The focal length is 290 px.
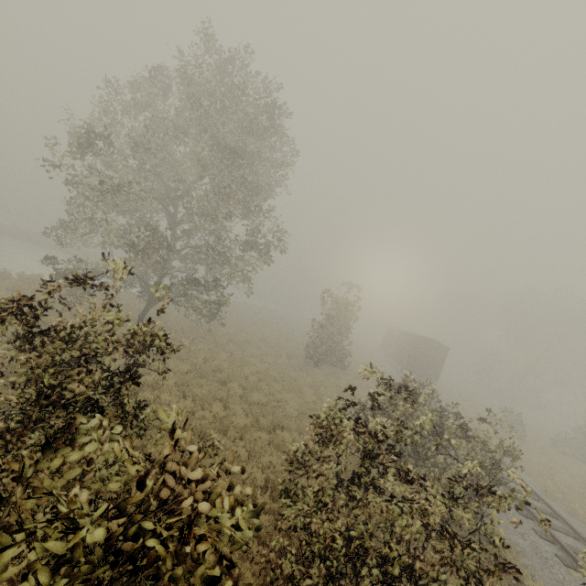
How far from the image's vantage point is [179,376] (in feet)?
42.0

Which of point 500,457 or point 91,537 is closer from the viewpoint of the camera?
point 91,537

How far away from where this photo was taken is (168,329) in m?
19.2

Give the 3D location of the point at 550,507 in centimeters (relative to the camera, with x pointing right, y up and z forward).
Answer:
(1021, -851, 1161)

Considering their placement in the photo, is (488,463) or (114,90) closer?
(488,463)

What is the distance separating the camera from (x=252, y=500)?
7.54 meters

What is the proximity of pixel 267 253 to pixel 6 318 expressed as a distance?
1265 cm

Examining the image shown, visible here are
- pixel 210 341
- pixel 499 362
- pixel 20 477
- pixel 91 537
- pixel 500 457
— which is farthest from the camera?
pixel 499 362

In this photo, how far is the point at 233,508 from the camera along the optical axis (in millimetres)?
3166

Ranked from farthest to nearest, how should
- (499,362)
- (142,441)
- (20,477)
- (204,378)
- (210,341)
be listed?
(499,362)
(210,341)
(204,378)
(142,441)
(20,477)

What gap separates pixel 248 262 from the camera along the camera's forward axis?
1545cm

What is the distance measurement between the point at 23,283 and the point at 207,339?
11000 mm

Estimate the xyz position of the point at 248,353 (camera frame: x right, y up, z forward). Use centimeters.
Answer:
(-306, -420, 2020)

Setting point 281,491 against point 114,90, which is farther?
point 114,90

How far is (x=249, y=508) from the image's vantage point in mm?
3309

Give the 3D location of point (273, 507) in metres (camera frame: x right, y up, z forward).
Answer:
(-0.49, -5.36, 7.31)

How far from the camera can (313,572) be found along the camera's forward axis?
13.1 feet

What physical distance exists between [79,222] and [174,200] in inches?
244

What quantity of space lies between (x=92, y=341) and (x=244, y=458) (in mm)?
6084

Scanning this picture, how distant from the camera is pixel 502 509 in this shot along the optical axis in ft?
12.5
